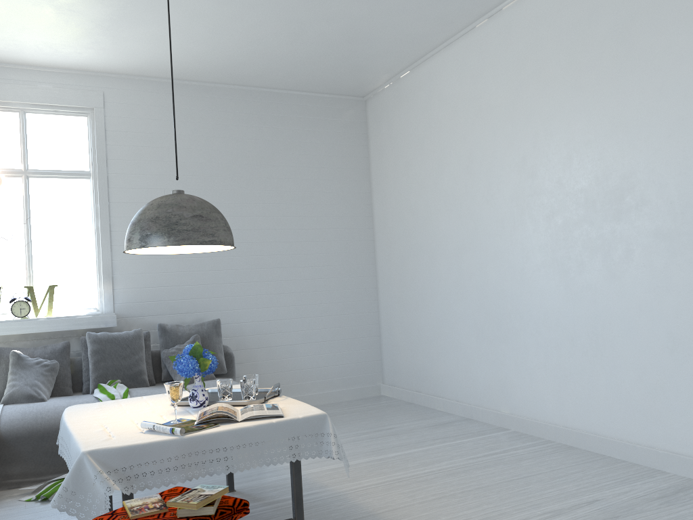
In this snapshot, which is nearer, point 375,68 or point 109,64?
point 109,64

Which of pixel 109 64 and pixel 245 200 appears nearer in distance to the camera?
pixel 109 64

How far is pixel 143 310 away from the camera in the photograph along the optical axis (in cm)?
621

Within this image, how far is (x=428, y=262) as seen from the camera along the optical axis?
20.9 feet

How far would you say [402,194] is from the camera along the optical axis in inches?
267

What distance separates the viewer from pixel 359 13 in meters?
5.16

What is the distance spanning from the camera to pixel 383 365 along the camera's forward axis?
7.35 m

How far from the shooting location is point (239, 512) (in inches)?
86.9

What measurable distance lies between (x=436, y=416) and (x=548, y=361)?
1.50 metres

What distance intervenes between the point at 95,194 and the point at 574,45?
4641mm

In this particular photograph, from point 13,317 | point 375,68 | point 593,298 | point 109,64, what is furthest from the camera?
point 375,68

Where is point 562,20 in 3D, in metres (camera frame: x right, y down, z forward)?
(1.65, -1.91, 4.59)

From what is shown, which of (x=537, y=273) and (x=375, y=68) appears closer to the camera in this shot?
(x=537, y=273)

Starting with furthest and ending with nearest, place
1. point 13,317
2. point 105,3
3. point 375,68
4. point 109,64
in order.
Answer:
point 375,68 > point 109,64 > point 13,317 > point 105,3

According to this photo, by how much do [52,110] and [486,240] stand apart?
444cm

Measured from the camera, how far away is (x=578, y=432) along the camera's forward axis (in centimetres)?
458

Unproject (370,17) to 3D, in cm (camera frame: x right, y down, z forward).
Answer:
(21, -222, 526)

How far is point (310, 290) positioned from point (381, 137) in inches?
79.0

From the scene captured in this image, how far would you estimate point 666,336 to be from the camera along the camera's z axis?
12.8ft

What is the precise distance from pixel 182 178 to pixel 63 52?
1.61 m

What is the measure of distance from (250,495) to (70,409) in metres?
1.27

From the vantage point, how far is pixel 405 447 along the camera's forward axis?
491 centimetres

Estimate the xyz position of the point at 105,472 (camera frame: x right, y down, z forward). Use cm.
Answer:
(-100, 84, 248)
